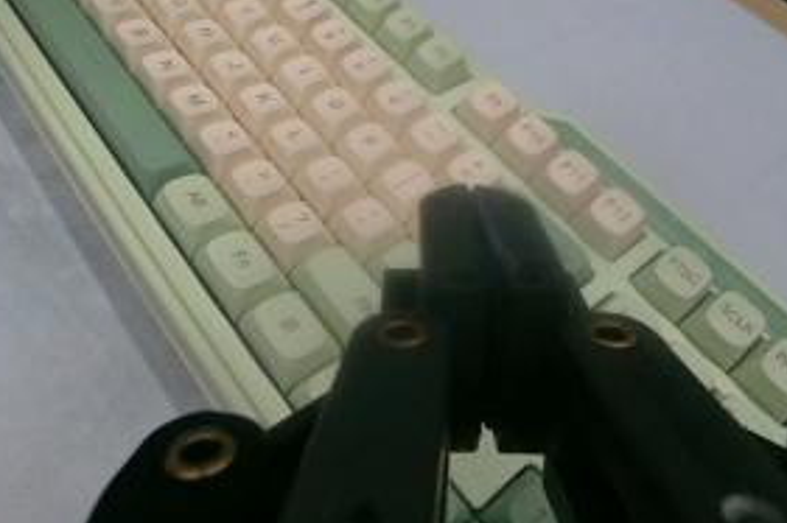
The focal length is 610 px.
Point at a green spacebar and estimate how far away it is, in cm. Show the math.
Location: (149, 149)
Opposite edges: (72, 89), (117, 56)
Span in the image = sqrt((117 - 72)^2 + (89 - 56)^2) = 56 px
Physical span: about 1.7 cm
Depth = focal length * physical span / span in the image = 610 * 1.7 / 56 = 18.5 cm
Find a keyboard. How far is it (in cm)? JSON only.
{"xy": [256, 102], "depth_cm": 19.6}
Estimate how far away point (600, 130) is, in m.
0.278
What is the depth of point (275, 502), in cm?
6.0
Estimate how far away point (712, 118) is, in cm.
30.3
